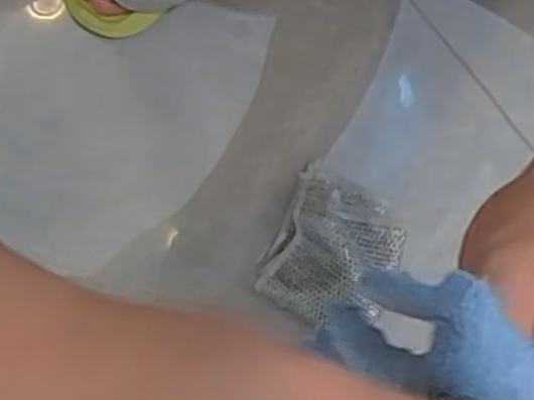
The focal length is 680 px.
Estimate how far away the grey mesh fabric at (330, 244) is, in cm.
46.3
